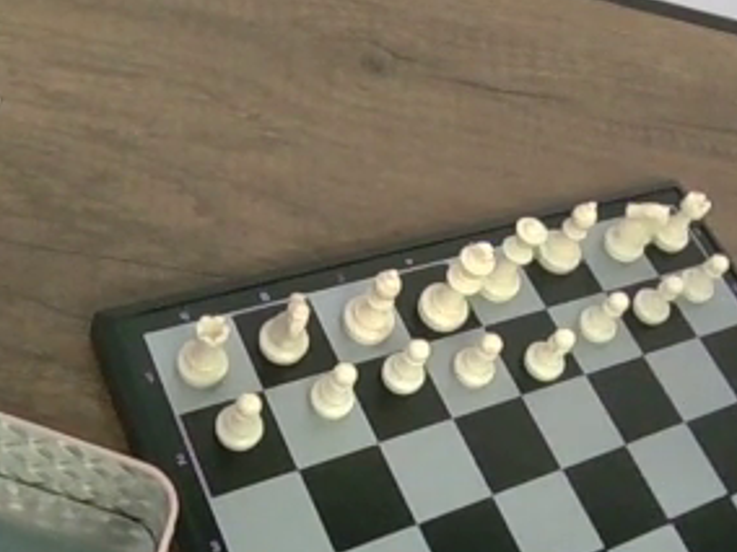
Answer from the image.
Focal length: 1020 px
Prompt: How far from the camera would you say pixel <84, 537> is? Tell me briefly.
Response: About 326 millimetres.

Prompt: what is distance of pixel <559, 47> to the camera
Tell me briefly.
Response: Depth: 540 millimetres.

Prompt: Compute the norm of the vector from pixel <328, 24> to pixel <400, 167>. Tell me briefly.
Response: Close to 91 millimetres.

